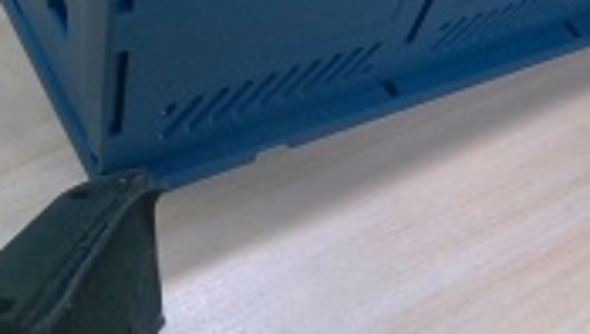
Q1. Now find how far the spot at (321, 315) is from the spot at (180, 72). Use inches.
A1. 2.5

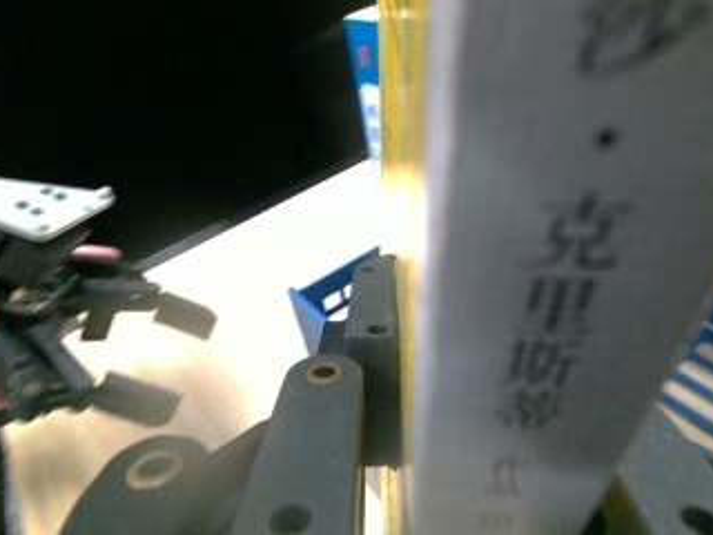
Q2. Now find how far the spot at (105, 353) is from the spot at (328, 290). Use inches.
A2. 9.4

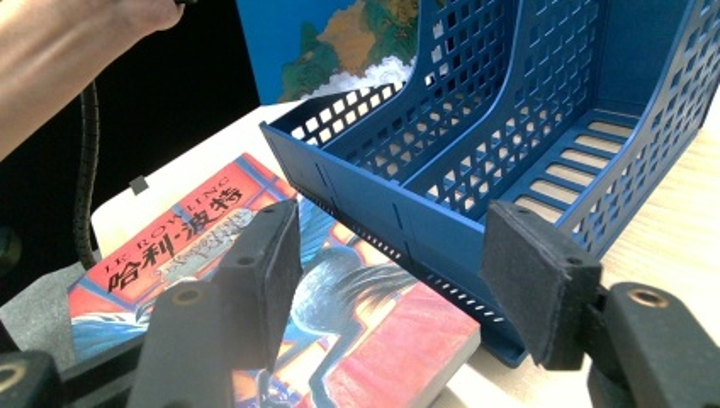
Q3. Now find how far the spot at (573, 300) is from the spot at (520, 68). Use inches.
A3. 8.7

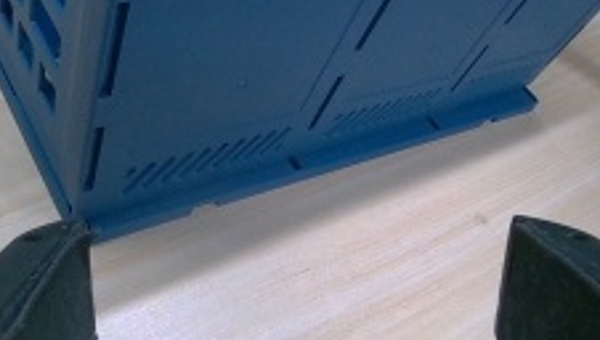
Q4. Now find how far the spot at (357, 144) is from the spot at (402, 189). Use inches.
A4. 1.0

